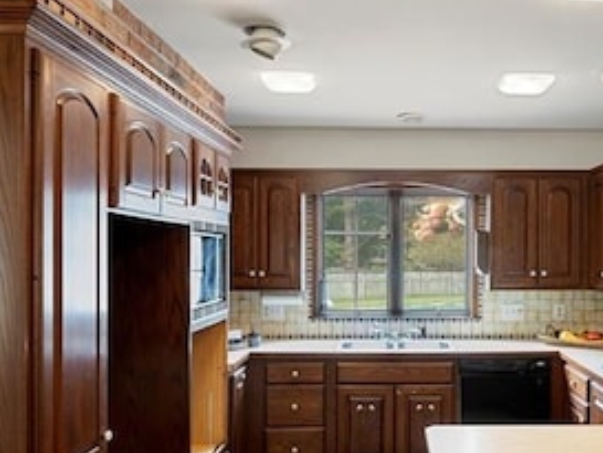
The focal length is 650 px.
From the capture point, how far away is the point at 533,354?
158 inches

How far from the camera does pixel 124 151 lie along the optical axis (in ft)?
7.56

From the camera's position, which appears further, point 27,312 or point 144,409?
point 144,409

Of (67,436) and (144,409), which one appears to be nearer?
(67,436)

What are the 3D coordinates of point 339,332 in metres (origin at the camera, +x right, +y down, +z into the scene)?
(0.30, 0.80, 4.87)

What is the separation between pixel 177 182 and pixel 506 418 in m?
2.57

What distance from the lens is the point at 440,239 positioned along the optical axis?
16.0ft

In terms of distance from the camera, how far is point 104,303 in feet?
7.08

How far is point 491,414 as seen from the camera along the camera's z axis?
4.01 meters

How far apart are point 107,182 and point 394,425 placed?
265 centimetres

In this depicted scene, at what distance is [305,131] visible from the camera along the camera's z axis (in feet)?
15.7

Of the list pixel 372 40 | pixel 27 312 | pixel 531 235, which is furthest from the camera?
pixel 531 235

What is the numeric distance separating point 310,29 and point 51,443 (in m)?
1.75

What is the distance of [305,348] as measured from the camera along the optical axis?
4.35 m

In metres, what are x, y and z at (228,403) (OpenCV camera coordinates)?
(-0.39, 1.01, 3.79)

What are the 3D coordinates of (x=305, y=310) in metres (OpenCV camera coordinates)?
(0.06, 0.63, 4.89)

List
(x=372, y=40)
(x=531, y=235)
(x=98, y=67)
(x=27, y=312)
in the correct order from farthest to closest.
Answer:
(x=531, y=235), (x=372, y=40), (x=98, y=67), (x=27, y=312)

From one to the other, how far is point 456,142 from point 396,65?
1.70 m

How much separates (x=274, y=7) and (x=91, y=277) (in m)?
1.16

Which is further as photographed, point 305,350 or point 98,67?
point 305,350

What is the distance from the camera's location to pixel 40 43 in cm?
183

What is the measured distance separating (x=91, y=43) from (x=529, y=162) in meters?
3.43

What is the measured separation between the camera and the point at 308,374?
416cm
